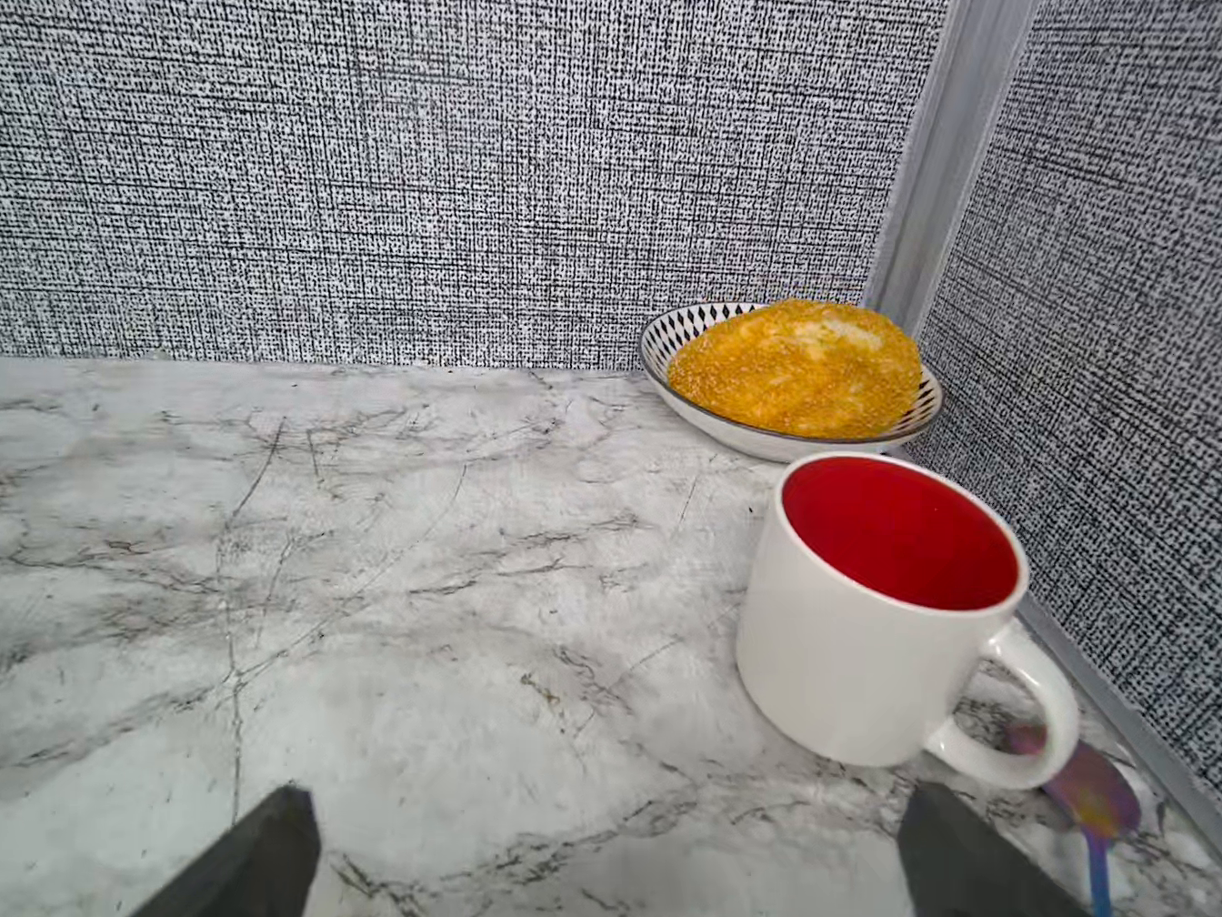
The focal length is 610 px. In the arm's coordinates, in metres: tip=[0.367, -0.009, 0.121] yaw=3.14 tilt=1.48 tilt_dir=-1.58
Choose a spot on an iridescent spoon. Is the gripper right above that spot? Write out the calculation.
Iridescent spoon: pixel (1092, 797)
Going straight down, the gripper lands: below the image
Error right in the image ≈ 0.184 m
Error up in the image ≈ 0.081 m
Image right, in the arm's axes = (cos(yaw), sin(yaw)) = (cos(3.14), sin(3.14)) = (-1.000, 0.002)
Image up, in the arm's axes = (-sin(yaw), cos(yaw)) = (-0.002, -1.000)
Move = error right × image right + error up × image up = 0.184 × (-1.000, 0.002) + 0.081 × (-0.002, -1.000) = (-0.184, -0.081) m
New position = tip + move = (0.367, -0.009) + (-0.184, -0.081) = (0.183, -0.090) m
Length of the move = √((-0.184)² + (-0.081)²) = 0.201 m
Lined up (within 0.02 m)? 0.201 ≥ 0.02, so no
